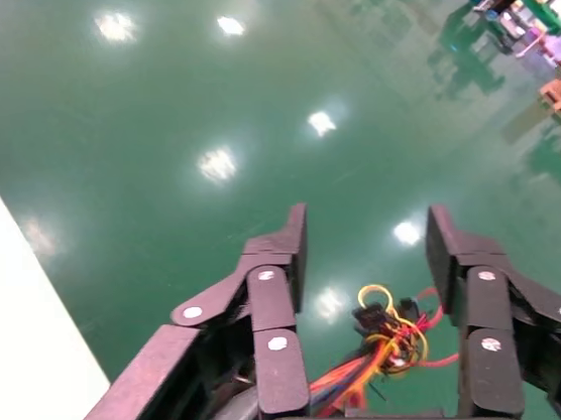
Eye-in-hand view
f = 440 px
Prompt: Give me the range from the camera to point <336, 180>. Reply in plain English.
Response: From the viewpoint of this photo, point <336, 180> is 1.99 m away.

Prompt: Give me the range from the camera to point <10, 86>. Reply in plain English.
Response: From the viewpoint of this photo, point <10, 86> is 1.46 m away.

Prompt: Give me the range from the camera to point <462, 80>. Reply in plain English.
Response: From the viewpoint of this photo, point <462, 80> is 3.70 m away.

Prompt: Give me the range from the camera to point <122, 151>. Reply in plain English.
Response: From the viewpoint of this photo, point <122, 151> is 1.53 m away.

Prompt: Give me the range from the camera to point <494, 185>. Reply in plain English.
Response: From the viewpoint of this photo, point <494, 185> is 2.85 m away.

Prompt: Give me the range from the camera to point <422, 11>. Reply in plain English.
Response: From the viewpoint of this photo, point <422, 11> is 4.20 m away.

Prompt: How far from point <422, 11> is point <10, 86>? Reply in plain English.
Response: As the crow flies, point <10, 86> to point <422, 11> is 3.86 m.

